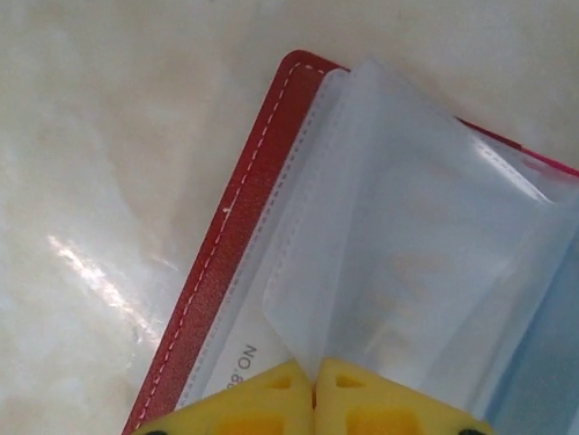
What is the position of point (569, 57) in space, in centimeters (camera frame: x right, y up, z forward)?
(6.6, 3.8, 10.4)

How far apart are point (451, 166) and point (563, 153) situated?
0.028 meters

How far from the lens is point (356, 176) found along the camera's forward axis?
4.12 inches

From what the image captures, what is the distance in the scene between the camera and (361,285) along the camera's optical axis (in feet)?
0.341

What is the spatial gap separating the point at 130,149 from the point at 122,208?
0.048 ft

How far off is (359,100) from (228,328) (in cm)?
6.2

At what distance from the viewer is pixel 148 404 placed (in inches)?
4.39

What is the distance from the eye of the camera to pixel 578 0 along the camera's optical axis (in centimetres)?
10.4

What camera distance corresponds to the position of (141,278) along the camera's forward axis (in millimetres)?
112

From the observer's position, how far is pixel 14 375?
0.376ft

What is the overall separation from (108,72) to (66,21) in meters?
0.017

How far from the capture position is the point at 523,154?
0.104 metres

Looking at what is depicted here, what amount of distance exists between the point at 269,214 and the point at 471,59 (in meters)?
0.061

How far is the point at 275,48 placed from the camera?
0.361 feet

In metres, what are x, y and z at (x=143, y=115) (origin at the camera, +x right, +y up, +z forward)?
(-0.036, 0.025, 0.113)

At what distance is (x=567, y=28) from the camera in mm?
104

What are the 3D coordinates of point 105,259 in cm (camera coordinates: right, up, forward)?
(-4.5, -1.0, 11.3)

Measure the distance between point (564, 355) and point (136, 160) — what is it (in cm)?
11.0
